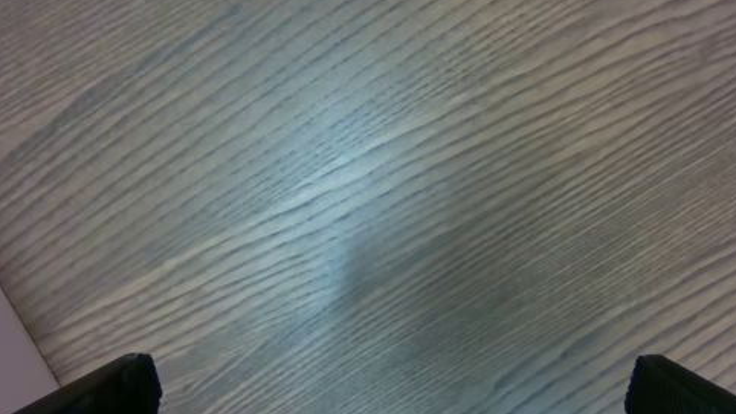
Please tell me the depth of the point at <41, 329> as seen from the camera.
31.5 cm or so.
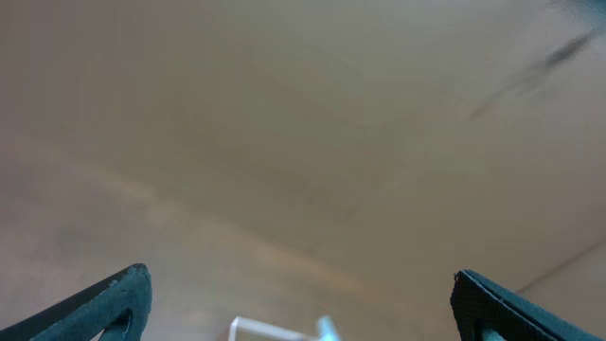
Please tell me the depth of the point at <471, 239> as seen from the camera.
83.8 cm or so.
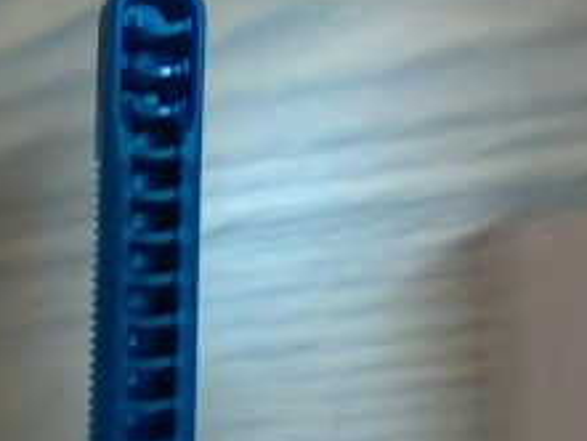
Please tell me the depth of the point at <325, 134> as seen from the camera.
22.7 cm or so.
